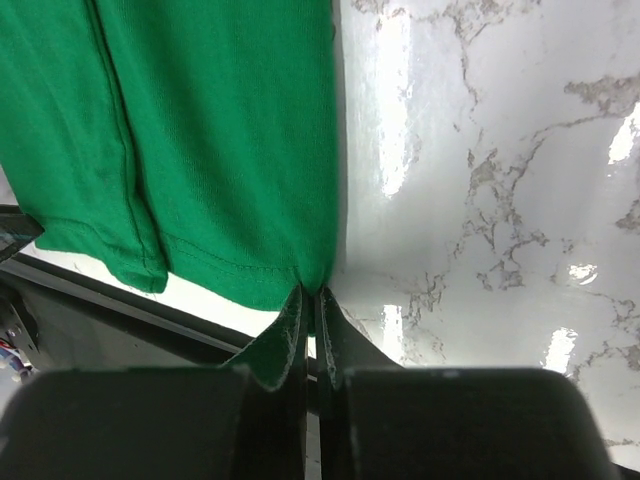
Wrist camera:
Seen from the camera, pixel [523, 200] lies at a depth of 10.0 cm.
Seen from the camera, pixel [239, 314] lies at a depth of 18.4 cm.
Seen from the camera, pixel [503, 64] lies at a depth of 8.9 cm.
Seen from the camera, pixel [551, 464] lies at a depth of 2.9 cm.
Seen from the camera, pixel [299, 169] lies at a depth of 12.4 cm.
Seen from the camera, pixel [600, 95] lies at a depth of 8.3 cm.
